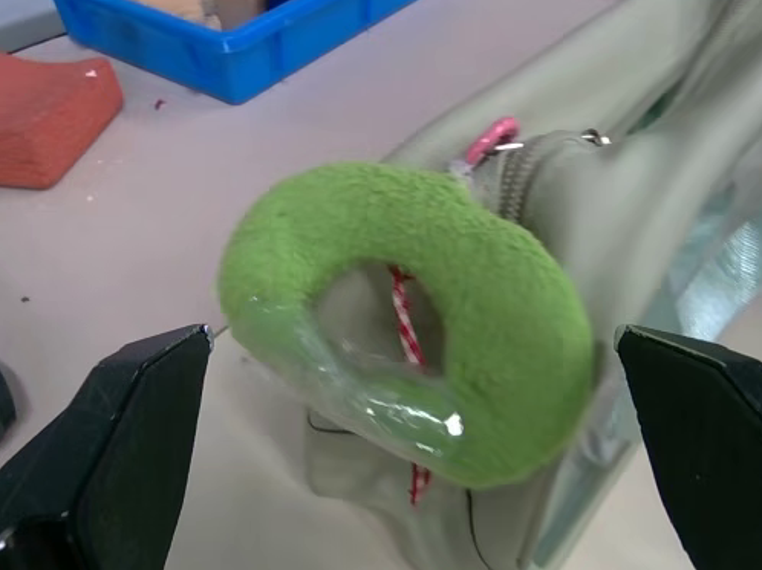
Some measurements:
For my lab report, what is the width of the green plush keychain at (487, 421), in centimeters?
It measures about 4.9 cm.
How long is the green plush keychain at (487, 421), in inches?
3.0 in or so.
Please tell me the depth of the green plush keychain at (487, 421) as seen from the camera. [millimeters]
That's 113 mm.
